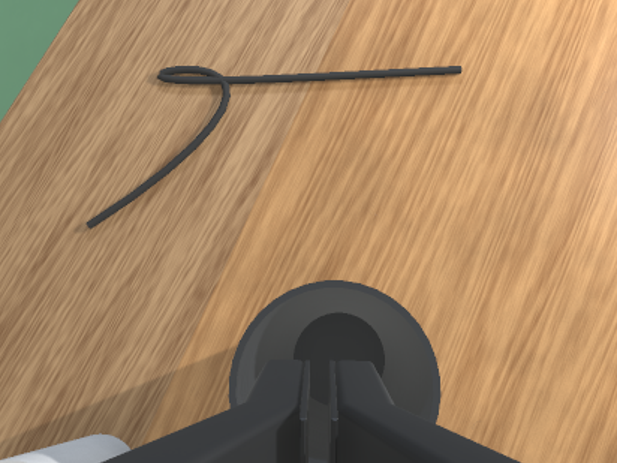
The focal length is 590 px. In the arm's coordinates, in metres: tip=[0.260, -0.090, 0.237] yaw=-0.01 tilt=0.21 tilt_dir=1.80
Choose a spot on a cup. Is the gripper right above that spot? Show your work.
Cup: pixel (339, 340)
Spot straight below the gripper: (338, 338)
Gap right in the image ≈ 0.000 m
Gap up in the image ≈ -0.002 m
Image right, in the arm's axes = (cos(yaw), sin(yaw)) = (cos(-0.01), sin(-0.01)) = (1.000, -0.010)
Image up, in the arm's axes = (-sin(yaw), cos(yaw)) = (0.010, 1.000)
Move = gap right × image right + gap up × image up = 0.000 × (1.000, -0.010) + (-0.002) × (0.010, 1.000) = (0.000, -0.002) m
Goal = tip + move = (0.260, -0.090) + (0.000, -0.002) = (0.260, -0.092) m
Distance to move = √(0.000² + (-0.002)²) = 0.002 m
Lined up (within 0.02 m)? 0.002 < 0.02, so yes
